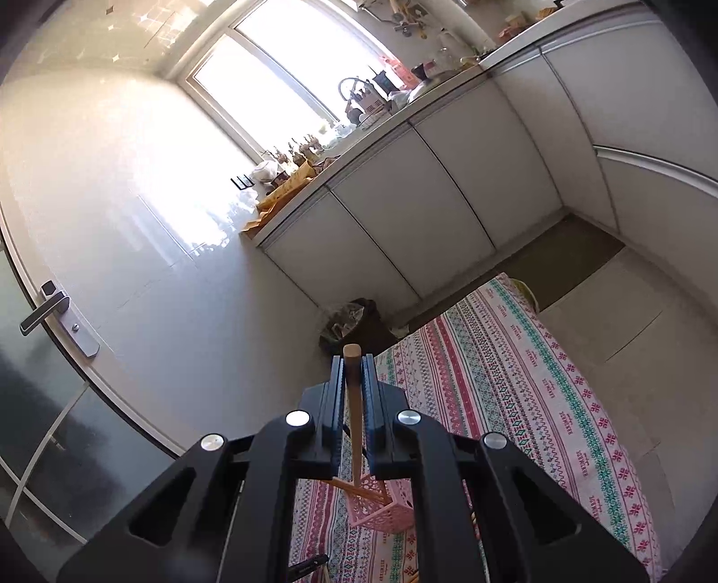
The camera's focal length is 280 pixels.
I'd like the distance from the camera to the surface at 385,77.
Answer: 115.8 cm.
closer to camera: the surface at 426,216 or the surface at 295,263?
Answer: The surface at 426,216 is closer.
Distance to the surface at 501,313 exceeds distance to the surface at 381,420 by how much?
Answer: Roughly 43.8 cm.
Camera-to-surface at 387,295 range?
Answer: It's about 122.6 cm away.
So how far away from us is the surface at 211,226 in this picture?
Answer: About 96.7 cm.
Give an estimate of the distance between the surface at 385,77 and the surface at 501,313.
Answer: Straight line: 140.3 cm.
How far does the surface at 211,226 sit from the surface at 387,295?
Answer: The distance is about 80.4 cm.
